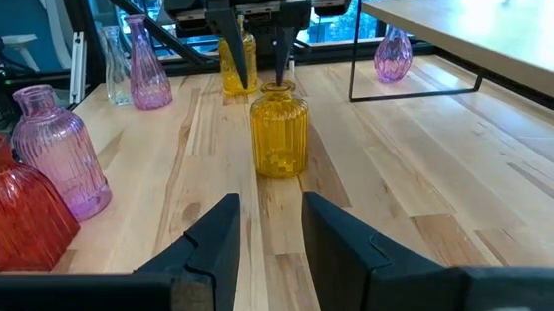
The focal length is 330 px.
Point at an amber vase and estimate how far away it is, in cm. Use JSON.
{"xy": [280, 110], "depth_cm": 31.7}
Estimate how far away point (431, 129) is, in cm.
42.0
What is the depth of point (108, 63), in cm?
56.8
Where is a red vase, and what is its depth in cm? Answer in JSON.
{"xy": [23, 221], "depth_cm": 25.3}
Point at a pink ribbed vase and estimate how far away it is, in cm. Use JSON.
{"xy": [50, 139], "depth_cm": 28.1}
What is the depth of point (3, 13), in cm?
208.6
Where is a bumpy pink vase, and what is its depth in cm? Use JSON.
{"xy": [393, 54], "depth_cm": 54.6}
